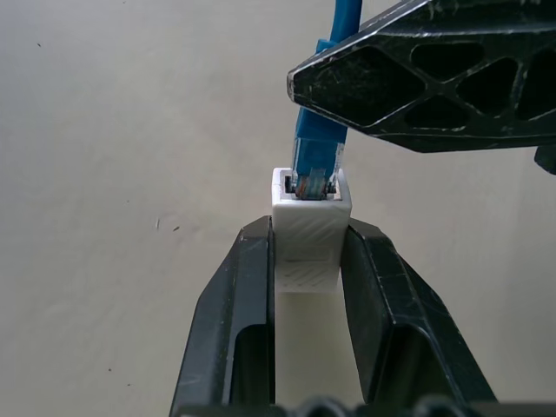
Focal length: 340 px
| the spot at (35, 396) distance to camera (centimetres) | 7.9 |
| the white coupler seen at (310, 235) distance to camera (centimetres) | 9.0 |
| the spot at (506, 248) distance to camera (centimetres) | 15.8 |
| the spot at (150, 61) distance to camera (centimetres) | 12.6 |
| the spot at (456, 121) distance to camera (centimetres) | 6.2 |
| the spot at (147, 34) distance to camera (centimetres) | 12.9 |
